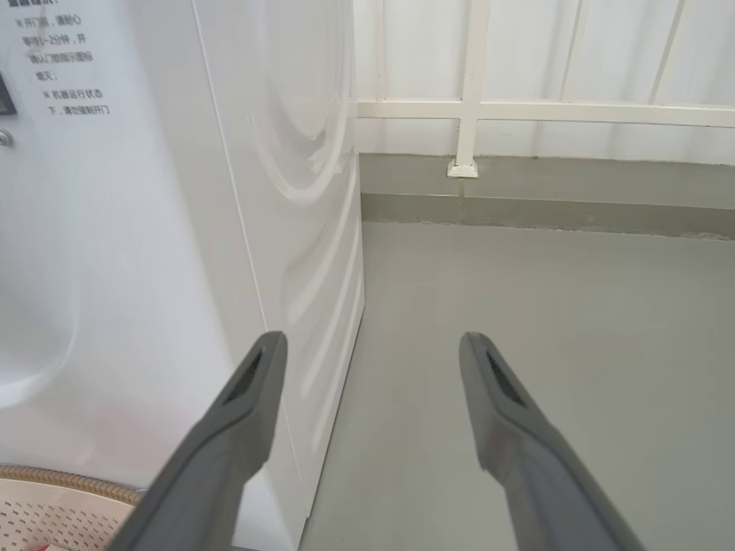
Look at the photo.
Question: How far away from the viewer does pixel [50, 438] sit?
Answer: The depth is 36.8 cm.

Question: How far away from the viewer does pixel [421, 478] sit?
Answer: The depth is 54.9 cm.

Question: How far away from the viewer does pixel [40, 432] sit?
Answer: The depth is 36.2 cm.

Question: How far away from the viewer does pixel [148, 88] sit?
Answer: The depth is 18.8 cm.

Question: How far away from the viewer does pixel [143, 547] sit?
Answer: The depth is 5.5 cm.

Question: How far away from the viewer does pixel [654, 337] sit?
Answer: The depth is 76.1 cm.

